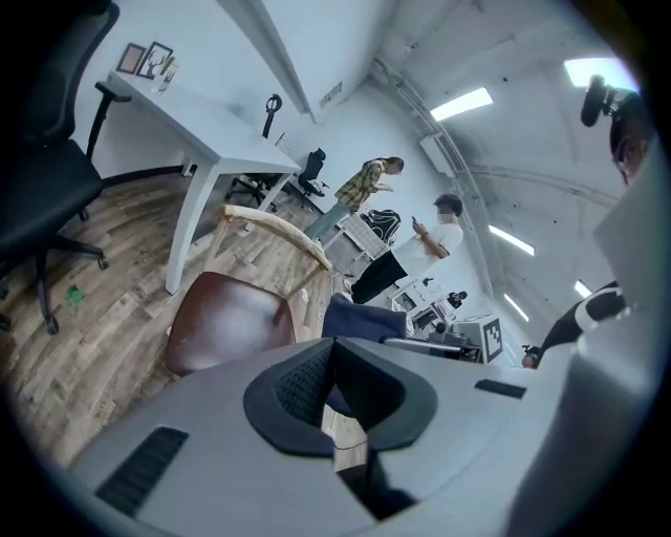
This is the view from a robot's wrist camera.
Taking depth into account, the brown chair seat @ <226, 319> and the cloth @ <385, 269> are 154.3 centimetres apart.
The cloth @ <385, 269> lies at roughly 166.4 centimetres from the camera.
The breadth of the cloth @ <385, 269> is about 31.9 centimetres.
